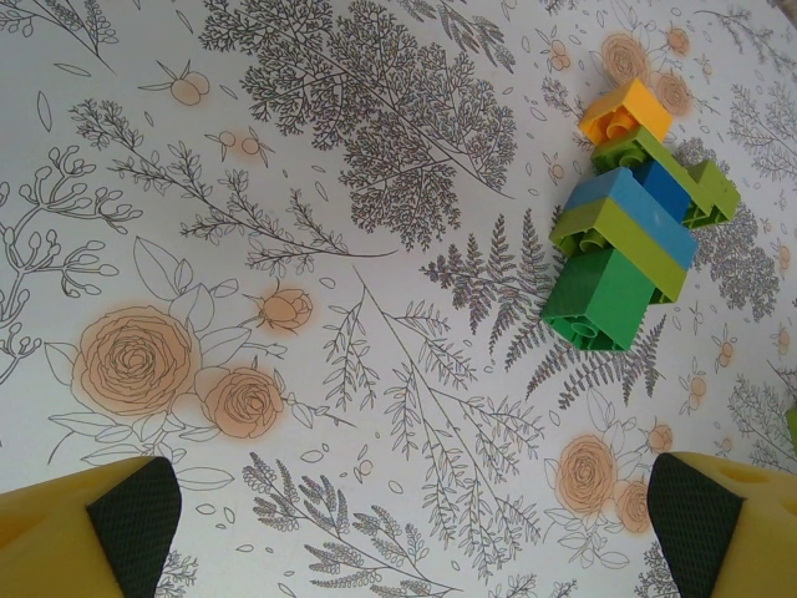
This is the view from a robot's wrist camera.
With the camera unmoved, the horizontal direction the green block seen at (599, 298) must move in to be centred is left.
the on-screen vertical direction for getting the lime-green brick seen at (629, 150) to the green block seen at (599, 298) is down
To avoid the lime-green brick seen at (629, 150), the gripper should sidestep left.
